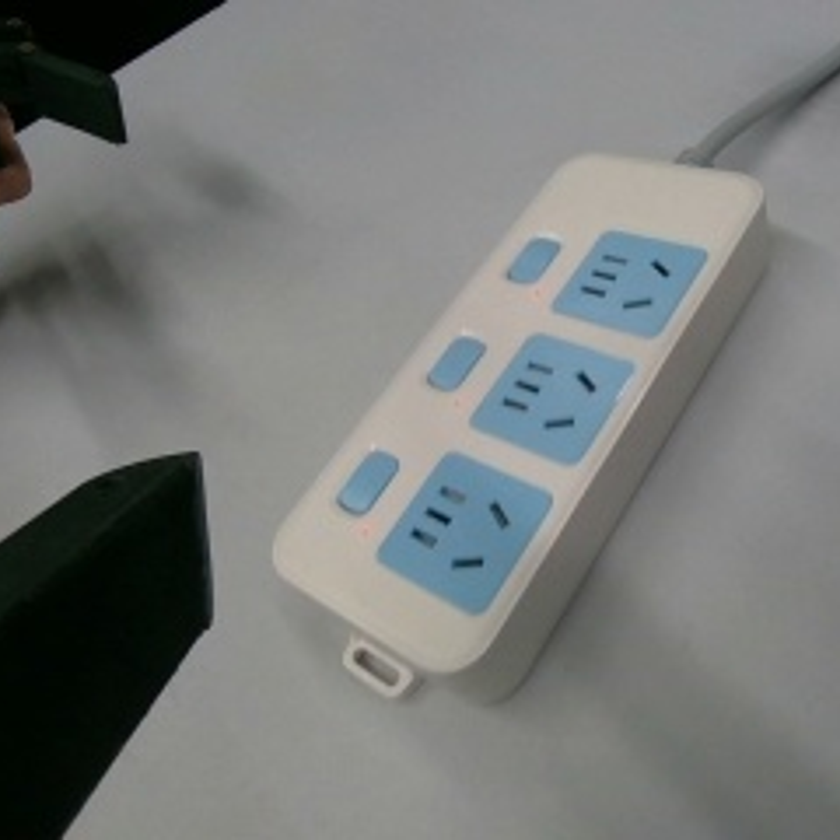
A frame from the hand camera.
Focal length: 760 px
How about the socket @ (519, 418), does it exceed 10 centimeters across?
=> No
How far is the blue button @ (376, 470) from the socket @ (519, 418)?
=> About 4.0 centimeters, straight-line.
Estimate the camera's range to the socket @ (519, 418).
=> I'd say 19.7 centimeters.
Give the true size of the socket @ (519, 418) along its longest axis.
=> Maybe 17.6 centimeters.
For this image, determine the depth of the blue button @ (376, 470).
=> That's 20.2 centimeters.
